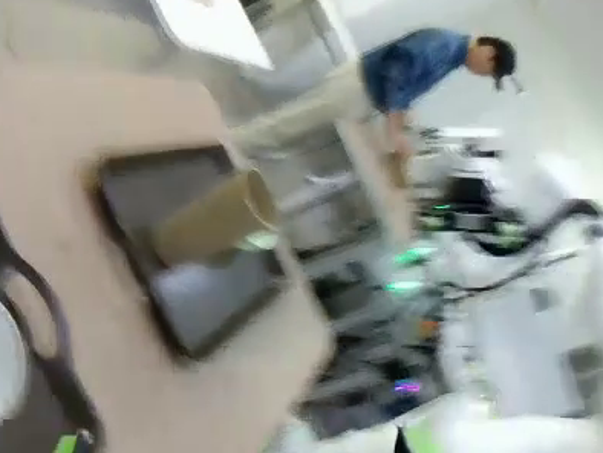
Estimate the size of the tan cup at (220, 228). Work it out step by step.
Physical size ≈ 16.3 cm
Endpoints: (167, 264), (271, 196)
Size in the image = √((271 - 167)² + (264 - 196)²) = 124 px
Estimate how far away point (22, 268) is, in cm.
47.7
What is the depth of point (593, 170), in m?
4.338
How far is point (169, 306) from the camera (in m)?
0.696
